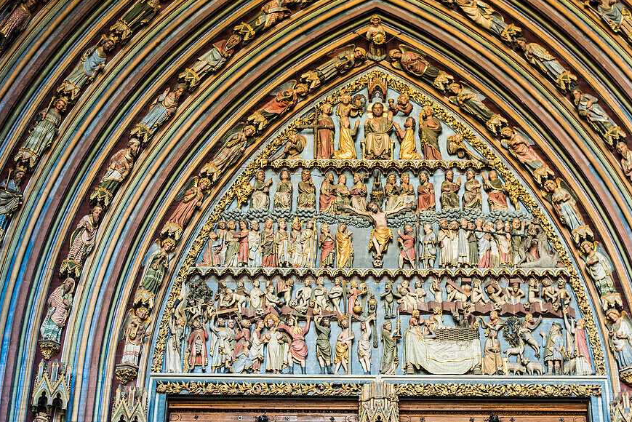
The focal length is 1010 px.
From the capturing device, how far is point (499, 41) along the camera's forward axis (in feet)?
41.1

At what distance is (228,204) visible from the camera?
12492 millimetres

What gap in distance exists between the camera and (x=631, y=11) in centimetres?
1182

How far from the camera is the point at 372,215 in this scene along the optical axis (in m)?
12.3

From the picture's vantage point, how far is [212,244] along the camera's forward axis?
40.2 feet

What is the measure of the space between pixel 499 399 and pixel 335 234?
2.75 meters

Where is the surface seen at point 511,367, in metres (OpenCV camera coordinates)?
(2.25, 1.80, 11.51)

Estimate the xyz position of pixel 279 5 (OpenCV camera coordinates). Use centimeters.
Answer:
(-45, -254, 1249)

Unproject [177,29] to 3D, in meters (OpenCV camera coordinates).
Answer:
(-1.66, -2.18, 12.16)

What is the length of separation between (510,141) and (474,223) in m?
1.19

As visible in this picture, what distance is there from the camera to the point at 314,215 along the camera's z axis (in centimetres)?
1239

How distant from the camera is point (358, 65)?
13.2 metres

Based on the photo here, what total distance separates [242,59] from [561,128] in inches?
159

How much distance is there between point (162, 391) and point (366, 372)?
232 cm

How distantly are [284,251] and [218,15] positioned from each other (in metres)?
2.98

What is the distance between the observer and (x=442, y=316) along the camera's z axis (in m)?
11.8

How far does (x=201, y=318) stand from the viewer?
11.8 meters

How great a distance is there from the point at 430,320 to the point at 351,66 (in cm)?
356
